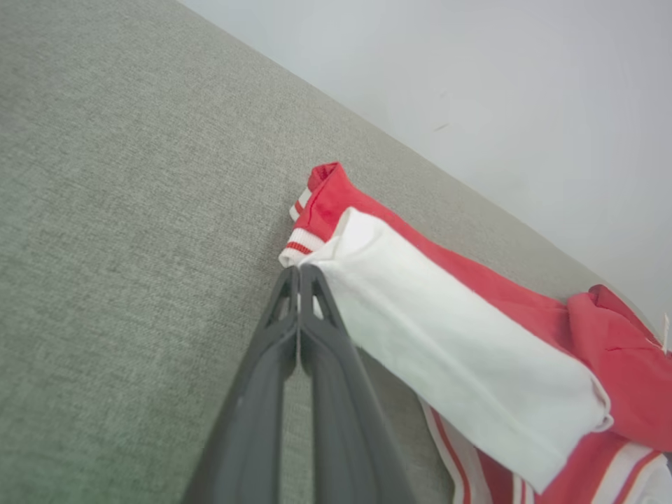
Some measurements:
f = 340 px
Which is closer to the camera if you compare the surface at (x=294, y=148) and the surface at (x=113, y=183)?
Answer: surface at (x=113, y=183)
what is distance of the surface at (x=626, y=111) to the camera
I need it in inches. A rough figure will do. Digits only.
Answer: 21
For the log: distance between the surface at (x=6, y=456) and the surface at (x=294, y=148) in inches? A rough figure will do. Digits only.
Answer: 8
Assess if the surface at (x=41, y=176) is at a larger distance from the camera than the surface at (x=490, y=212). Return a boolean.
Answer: false
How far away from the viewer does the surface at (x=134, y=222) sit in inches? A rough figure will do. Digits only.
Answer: 5
